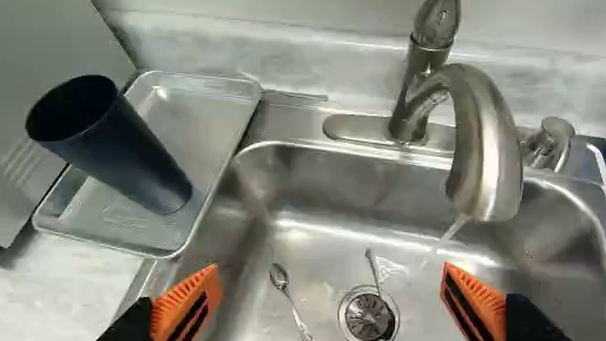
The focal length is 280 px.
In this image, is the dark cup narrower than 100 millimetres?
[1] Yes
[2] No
1
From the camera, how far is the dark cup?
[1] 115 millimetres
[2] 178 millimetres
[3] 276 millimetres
3
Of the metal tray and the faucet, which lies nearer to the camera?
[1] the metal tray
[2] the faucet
2
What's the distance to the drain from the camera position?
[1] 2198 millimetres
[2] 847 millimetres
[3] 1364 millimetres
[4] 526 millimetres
4
